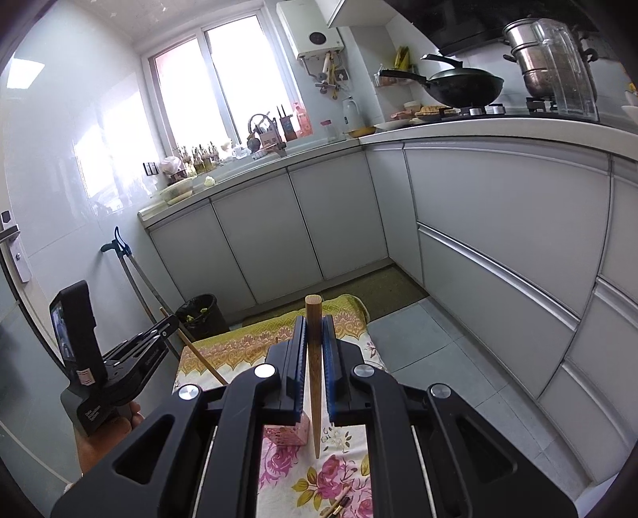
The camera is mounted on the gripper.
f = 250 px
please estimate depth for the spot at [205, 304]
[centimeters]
120.5 cm.

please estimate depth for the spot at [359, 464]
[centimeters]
32.5 cm.

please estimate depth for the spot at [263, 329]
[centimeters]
75.6 cm.

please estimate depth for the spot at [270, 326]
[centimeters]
76.0 cm.

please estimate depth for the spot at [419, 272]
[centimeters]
105.8 cm.

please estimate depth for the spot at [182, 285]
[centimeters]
123.6 cm.

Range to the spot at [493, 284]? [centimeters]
55.8 cm.

